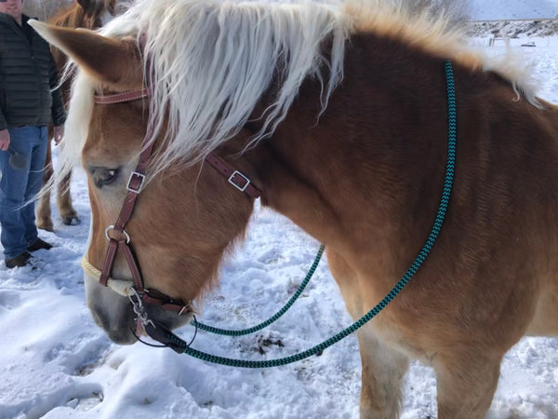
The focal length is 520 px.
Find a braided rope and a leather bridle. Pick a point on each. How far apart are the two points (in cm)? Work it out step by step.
Braided rope: pixel (397, 286), depth ≈ 111.4 cm
Leather bridle: pixel (128, 209), depth ≈ 104.0 cm
Offset across the image ≈ 58.2 cm
Depth offset = 111.4 - 104.0 = 7.4 cm
Distance = sqrt(offset across the image^2 + depth offset^2) = sqrt(58.2^2 + 7.4^2) = 58.7 cm
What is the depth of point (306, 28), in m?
1.037
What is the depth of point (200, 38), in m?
0.986
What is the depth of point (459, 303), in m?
1.117
